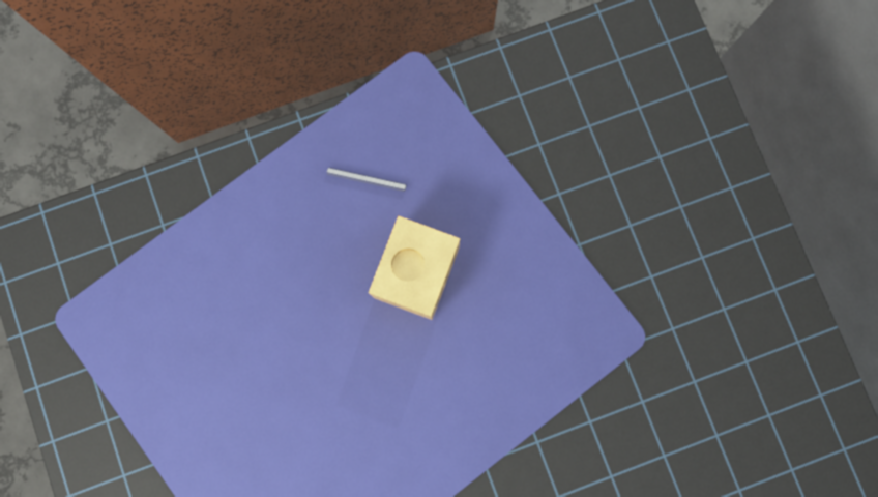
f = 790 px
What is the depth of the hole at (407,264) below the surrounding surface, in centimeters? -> 1
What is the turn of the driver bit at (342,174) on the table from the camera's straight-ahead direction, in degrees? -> 76
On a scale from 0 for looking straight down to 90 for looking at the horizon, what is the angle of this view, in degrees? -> 8
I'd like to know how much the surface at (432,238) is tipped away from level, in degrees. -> 0
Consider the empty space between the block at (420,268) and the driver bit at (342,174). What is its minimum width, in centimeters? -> 3
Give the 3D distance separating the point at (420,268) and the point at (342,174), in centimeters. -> 12
